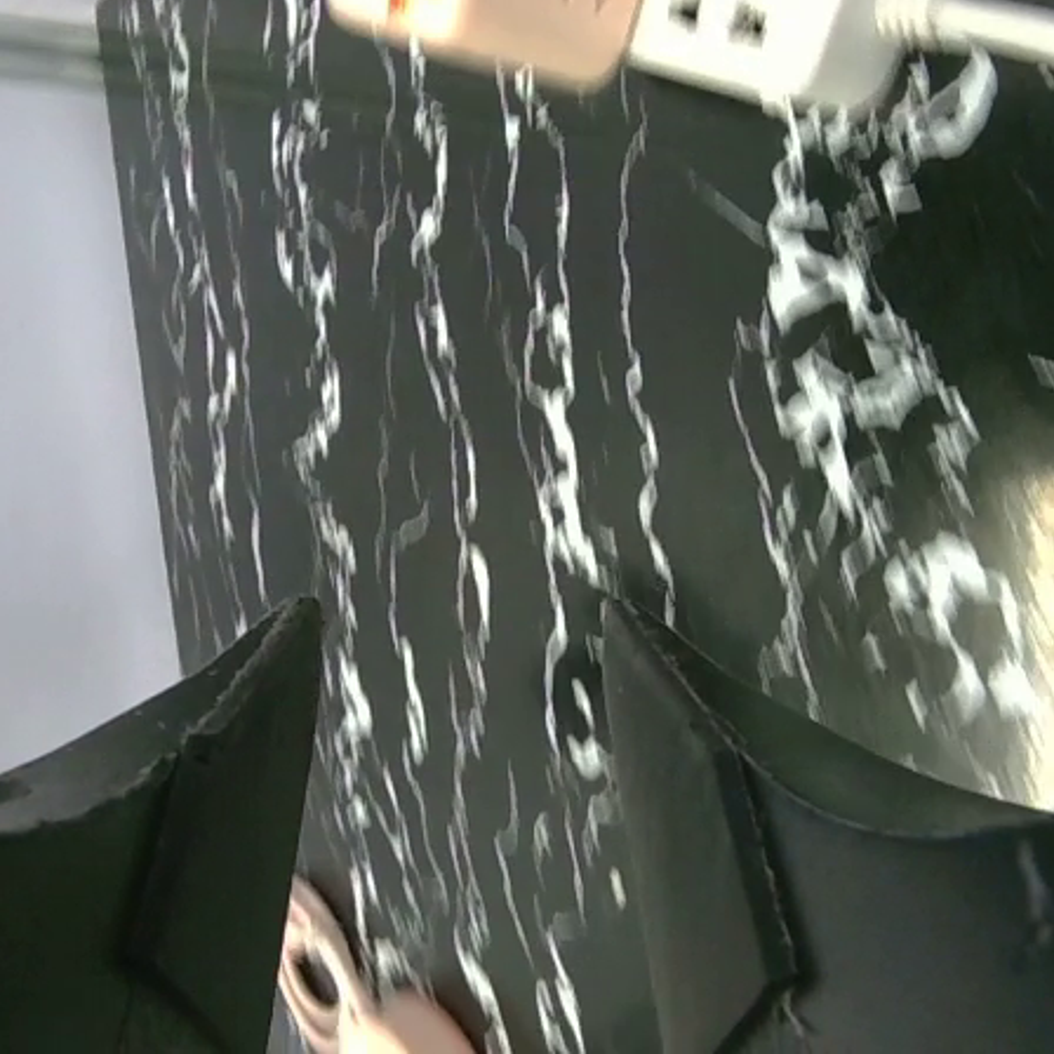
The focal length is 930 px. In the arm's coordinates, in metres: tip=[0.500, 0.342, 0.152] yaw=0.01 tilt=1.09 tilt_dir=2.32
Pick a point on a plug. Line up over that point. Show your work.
Plug: at (756, 12)
Going straight down, the gripper lands at: (890, 522)
Offset right in the picture ≈ -0.021 m
Offset up in the picture ≈ 0.119 m
Picture right, in the arm's axes = (cos(yaw), sin(yaw)) = (cos(0.01), sin(0.01)) = (1.000, 0.010)
Picture up, in the arm's axes = (-sin(yaw), cos(yaw)) = (-0.010, 1.000)
Move = offset right * picture right + offset up * picture up = -0.021 * (1.000, 0.010) + 0.119 * (-0.010, 1.000) = (-0.022, 0.119) m
Goal = tip + move = (0.500, 0.342) + (-0.022, 0.119) = (0.478, 0.461) m
Distance to move = sqrt((-0.022)^2 + 0.119^2) = 0.121 m
Already lined up (within 0.02 m)? 0.121 >= 0.02, so no
